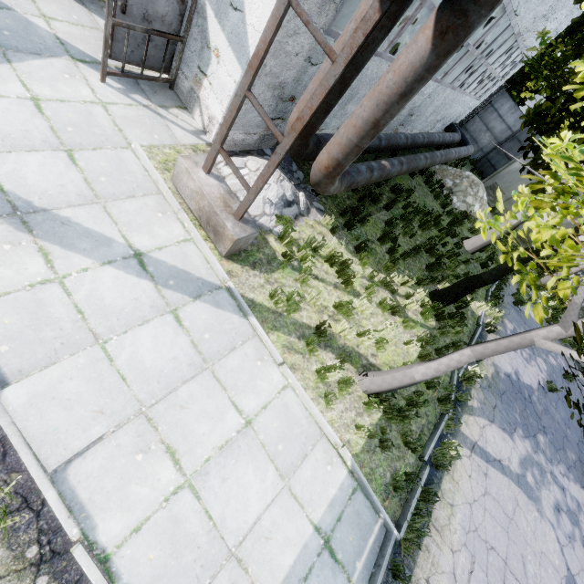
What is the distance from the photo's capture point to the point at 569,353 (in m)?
3.27

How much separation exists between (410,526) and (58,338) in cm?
591

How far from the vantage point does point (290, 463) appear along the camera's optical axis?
4.35 metres

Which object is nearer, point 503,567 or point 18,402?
point 18,402

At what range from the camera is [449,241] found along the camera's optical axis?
12.0m

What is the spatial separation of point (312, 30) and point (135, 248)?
11.9 ft

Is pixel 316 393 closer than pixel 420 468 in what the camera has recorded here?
Yes

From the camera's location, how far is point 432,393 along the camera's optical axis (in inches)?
276

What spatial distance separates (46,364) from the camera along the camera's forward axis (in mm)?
3285

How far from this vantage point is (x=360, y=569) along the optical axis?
4.25m

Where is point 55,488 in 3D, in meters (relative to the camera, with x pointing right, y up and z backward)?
(-2.36, -1.96, -2.92)

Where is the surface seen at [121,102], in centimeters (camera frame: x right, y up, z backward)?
(-323, 359, -554)

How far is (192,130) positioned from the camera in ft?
20.7

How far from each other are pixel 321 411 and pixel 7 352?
169 inches

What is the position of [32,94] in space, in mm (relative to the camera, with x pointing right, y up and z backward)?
(-4088, 3111, -4598)

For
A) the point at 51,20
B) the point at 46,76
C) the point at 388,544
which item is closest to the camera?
the point at 388,544

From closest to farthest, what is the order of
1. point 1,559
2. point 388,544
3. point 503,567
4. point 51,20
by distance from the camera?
point 1,559 → point 388,544 → point 51,20 → point 503,567

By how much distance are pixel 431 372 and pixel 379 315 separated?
252 cm

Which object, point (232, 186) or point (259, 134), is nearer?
point (232, 186)

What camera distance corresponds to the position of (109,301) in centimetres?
393

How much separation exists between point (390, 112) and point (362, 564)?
6844 mm

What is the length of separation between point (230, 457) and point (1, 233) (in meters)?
4.03

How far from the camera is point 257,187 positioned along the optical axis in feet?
14.7
